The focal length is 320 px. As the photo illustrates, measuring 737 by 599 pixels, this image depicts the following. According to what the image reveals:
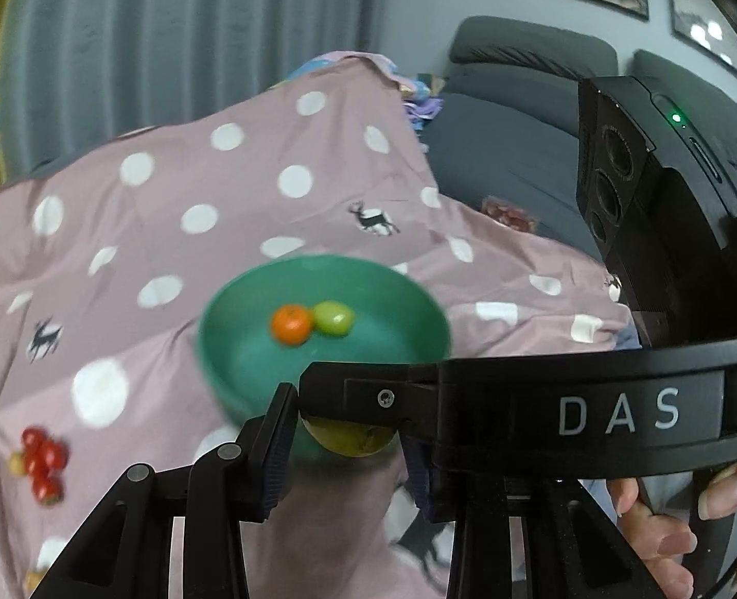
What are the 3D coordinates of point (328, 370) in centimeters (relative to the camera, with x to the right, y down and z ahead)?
(-1.2, 2.2, 9.6)

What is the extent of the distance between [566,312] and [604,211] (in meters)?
0.440

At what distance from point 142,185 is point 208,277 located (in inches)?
10.79

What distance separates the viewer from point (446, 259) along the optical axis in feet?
1.689

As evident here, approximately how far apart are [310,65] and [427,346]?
0.776 m

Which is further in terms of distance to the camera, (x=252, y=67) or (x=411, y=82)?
(x=252, y=67)

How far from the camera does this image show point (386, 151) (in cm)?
61.2

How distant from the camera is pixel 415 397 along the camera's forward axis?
0.070 meters

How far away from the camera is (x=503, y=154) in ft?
2.113

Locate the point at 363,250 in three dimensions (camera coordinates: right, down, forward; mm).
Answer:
(-8, -79, 505)

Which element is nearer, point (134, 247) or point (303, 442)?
point (303, 442)

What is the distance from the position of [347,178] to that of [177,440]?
543 millimetres

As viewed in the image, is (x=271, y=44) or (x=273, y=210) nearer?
(x=273, y=210)

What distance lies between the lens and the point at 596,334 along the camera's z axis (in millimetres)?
410

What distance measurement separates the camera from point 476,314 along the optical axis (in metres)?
0.407

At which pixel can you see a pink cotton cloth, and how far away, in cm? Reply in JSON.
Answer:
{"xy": [156, 267], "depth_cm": 40.0}

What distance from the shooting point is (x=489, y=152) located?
657 millimetres

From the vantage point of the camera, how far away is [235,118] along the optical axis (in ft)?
1.800
